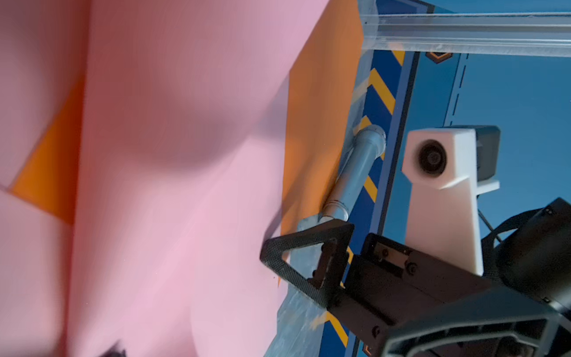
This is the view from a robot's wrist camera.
<question>Depth-wise, point column 372, row 280 or point column 542, row 132: which comes first?</question>
<answer>point column 372, row 280</answer>
<question>What's the depth of point column 530, row 315 in this frame, in inches?</question>
<answer>5.0</answer>
<question>How much distance separates the camera from point column 229, row 304, in inches?</question>
<answer>6.2</answer>
